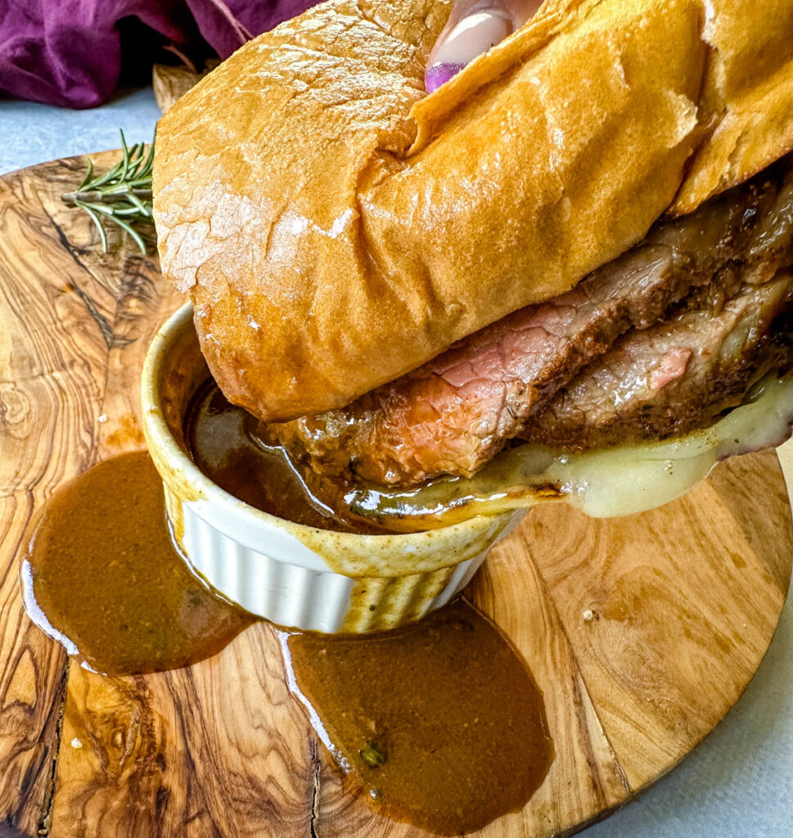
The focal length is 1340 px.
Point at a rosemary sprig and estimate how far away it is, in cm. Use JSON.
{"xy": [119, 193], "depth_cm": 41.5}
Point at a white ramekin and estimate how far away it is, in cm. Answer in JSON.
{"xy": [289, 548], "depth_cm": 28.6}
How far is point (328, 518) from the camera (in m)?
0.306
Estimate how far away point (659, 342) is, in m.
0.257
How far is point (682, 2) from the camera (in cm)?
23.3
